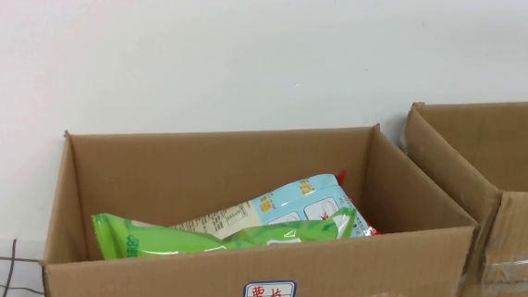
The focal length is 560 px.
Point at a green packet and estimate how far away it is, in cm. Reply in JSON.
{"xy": [122, 238], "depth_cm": 40.7}
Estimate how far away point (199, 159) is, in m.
0.56
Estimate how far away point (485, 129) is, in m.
0.61
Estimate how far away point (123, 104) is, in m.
0.53
